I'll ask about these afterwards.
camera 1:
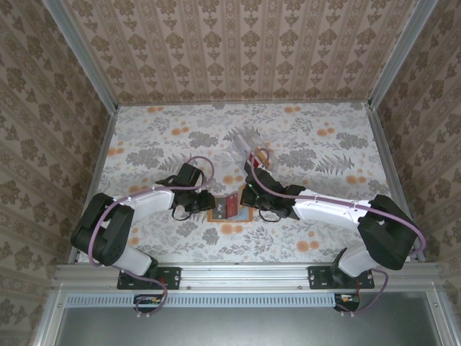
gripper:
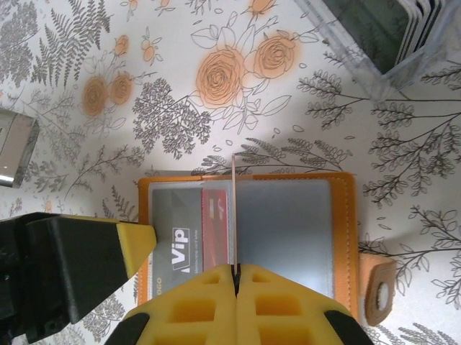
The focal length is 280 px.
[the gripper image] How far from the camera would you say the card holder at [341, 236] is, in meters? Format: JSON {"value_m": 0.146}
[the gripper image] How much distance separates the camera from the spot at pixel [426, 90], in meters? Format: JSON {"value_m": 0.132}
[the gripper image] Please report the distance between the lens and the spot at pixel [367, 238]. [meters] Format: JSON {"value_m": 0.144}
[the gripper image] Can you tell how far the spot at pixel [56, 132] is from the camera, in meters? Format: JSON {"value_m": 0.309}
